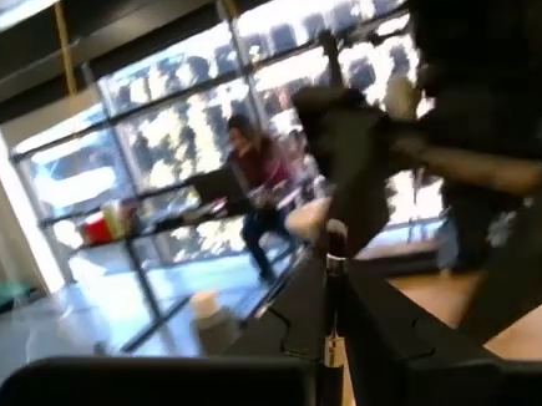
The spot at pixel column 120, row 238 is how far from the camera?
2.52 metres
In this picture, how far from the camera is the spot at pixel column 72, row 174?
4.43 metres
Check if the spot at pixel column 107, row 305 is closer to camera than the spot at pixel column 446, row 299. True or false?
false
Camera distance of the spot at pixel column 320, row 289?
0.08 metres
